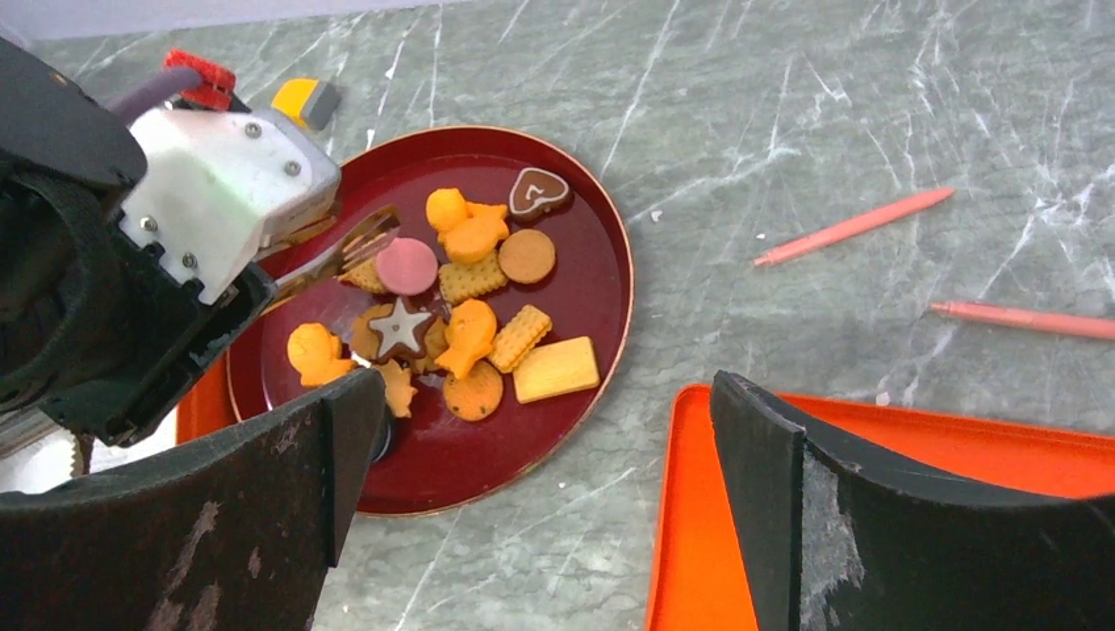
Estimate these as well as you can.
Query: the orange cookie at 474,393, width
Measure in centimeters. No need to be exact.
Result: I'd put it at 4 cm.
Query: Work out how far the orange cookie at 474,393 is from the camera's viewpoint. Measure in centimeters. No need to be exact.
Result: 38 cm from the camera.
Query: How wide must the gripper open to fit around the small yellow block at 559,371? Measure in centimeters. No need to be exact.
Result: It's about 3 cm across.
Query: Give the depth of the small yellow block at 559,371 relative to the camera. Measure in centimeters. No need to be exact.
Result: It's 37 cm away.
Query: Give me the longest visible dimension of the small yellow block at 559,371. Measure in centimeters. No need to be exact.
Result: close to 5 cm
